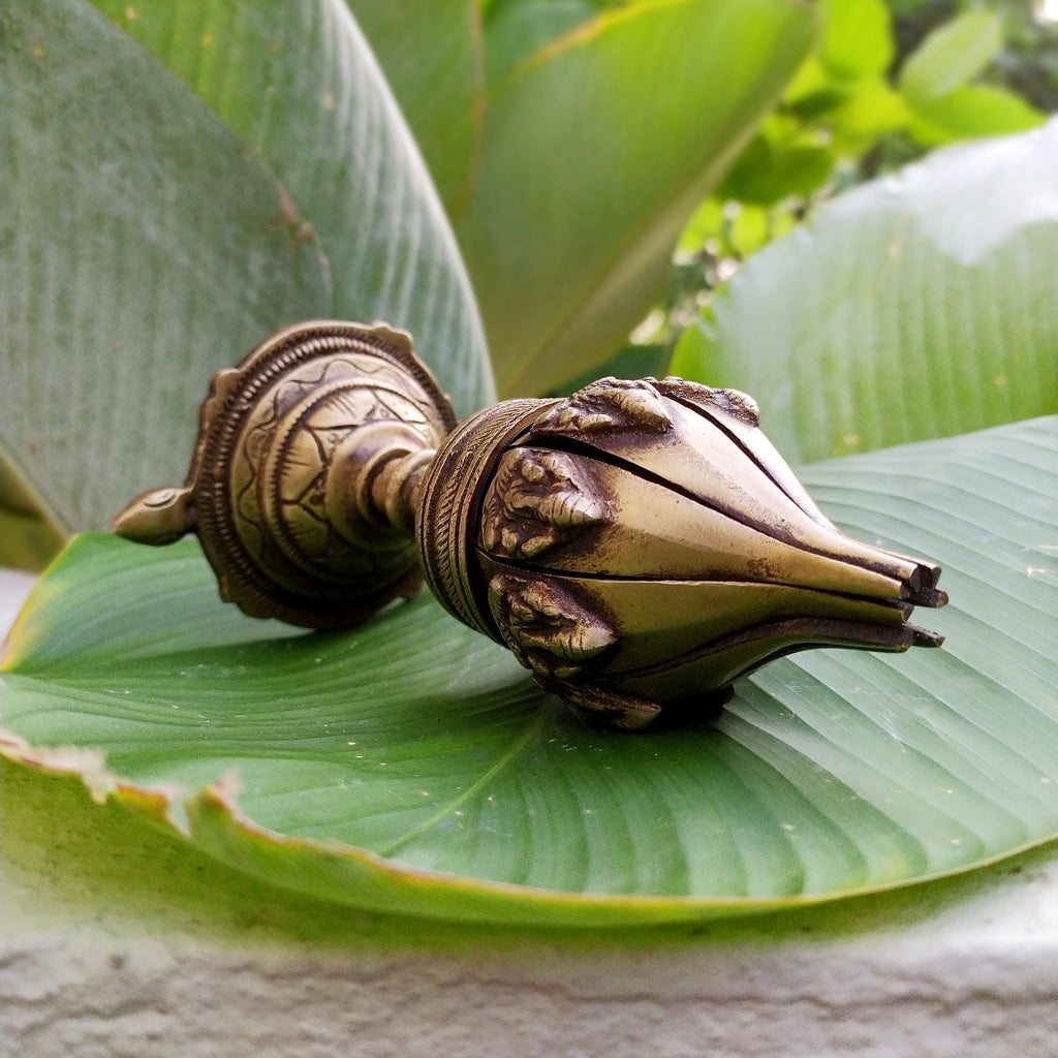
Distance of the vintage brass lamp at (527, 524) from the lens, in mm? A rough figure will do. Answer in JSON. -> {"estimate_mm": 264}
